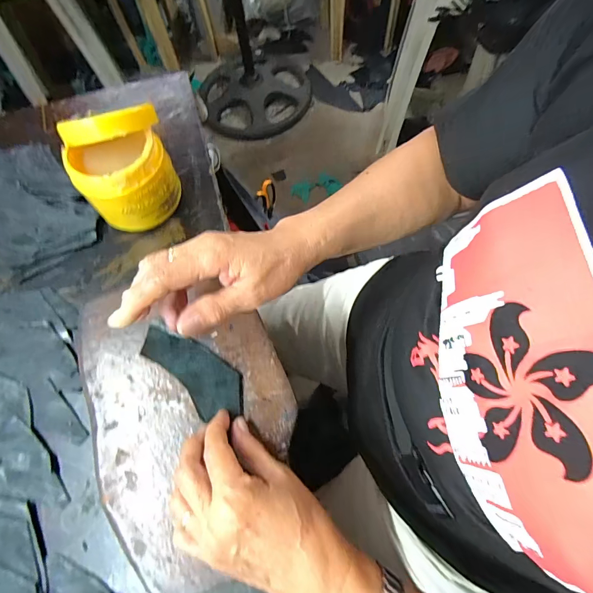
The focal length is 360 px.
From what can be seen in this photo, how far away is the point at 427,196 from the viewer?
343 mm

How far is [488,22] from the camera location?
0.83 m

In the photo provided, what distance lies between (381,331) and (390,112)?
110.8cm

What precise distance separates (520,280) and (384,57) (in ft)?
5.51

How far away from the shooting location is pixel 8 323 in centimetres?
36.9

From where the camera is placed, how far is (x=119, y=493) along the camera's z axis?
0.954 ft

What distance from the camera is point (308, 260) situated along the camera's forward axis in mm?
301

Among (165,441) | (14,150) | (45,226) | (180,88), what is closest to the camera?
(165,441)

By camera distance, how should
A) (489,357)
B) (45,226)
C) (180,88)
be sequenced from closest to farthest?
(489,357) → (45,226) → (180,88)

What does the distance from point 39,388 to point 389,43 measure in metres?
1.75

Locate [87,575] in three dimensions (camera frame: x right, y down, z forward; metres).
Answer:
(-0.166, 0.221, 0.286)

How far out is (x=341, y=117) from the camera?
1.45 meters

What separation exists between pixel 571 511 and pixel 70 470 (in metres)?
0.37

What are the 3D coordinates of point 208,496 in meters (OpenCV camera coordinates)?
(-0.058, 0.132, 0.238)

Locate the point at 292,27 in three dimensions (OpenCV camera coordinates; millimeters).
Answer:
(-19, -1191, 1594)

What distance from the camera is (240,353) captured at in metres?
0.33

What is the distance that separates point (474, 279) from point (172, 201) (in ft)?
1.07

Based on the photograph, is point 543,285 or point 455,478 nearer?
point 543,285

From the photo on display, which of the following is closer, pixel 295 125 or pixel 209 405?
pixel 209 405

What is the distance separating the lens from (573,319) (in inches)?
7.25

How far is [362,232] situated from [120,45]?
1.77 m

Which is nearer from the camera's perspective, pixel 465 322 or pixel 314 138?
pixel 465 322

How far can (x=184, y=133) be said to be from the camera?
0.47 meters
